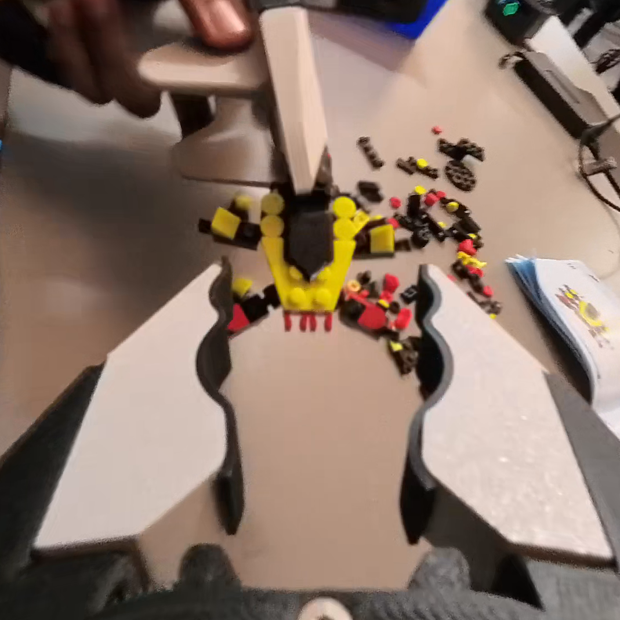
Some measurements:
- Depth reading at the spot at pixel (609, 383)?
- 31.7 centimetres
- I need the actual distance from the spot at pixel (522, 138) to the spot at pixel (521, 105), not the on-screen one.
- 7.3 centimetres
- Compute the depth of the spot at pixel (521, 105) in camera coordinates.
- 53.6 centimetres
